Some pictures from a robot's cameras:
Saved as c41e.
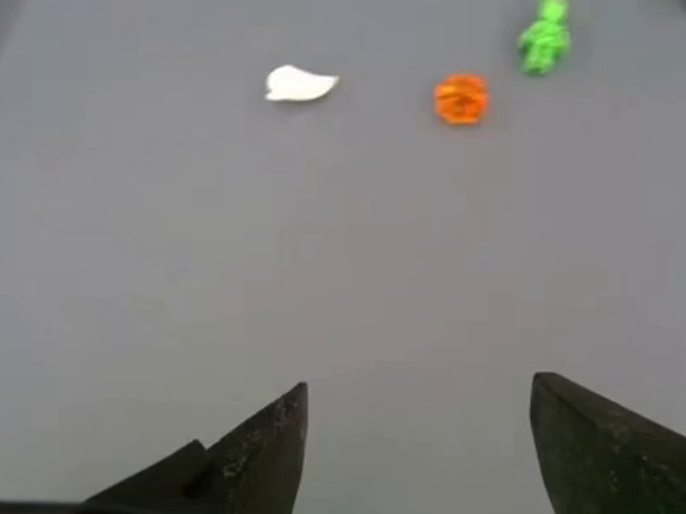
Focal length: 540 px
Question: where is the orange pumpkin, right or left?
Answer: right

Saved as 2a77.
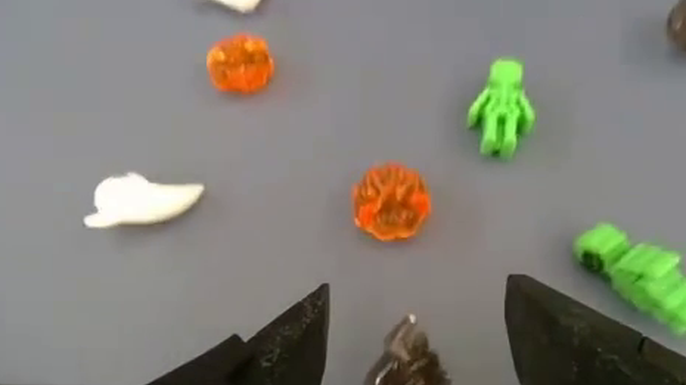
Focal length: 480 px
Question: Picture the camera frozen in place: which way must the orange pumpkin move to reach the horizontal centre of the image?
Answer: right

